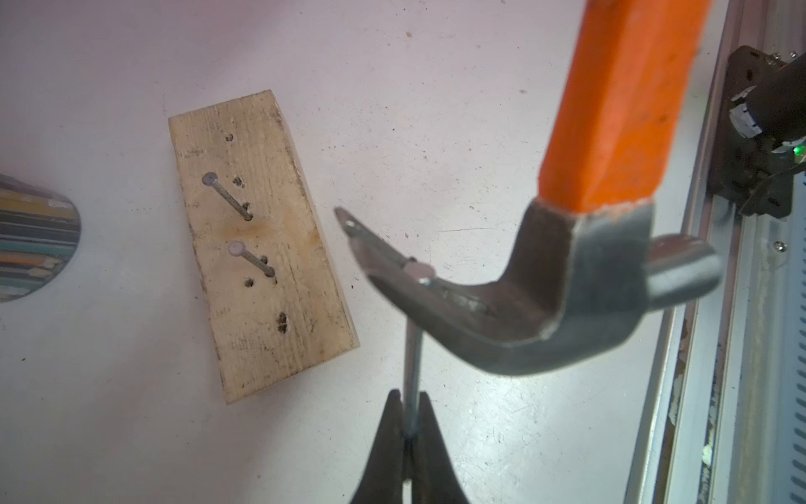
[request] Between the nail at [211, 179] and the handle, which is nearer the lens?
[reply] the handle
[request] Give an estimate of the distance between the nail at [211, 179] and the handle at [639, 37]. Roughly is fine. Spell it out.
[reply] one hundred seventy-nine millimetres
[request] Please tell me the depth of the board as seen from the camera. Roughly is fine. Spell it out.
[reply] one hundred seventy-six millimetres
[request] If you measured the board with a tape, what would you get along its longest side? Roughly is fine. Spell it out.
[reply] one hundred ninety-nine millimetres
